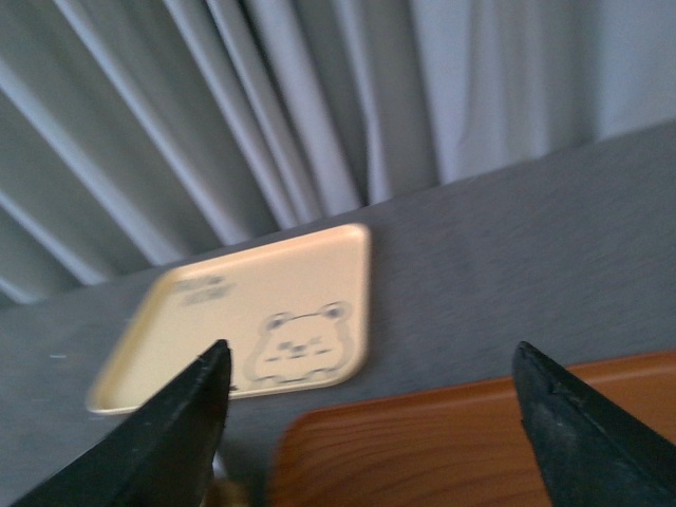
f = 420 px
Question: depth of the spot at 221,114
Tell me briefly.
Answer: 50.9 centimeters or so.

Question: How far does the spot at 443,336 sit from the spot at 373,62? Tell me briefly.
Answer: Around 29.5 centimeters.

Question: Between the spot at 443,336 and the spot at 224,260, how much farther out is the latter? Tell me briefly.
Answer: Just about 22.1 centimeters.

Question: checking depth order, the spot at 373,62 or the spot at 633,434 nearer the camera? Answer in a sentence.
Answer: The spot at 633,434 is closer.

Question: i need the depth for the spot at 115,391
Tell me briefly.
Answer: Somewhere near 47.1 centimeters.

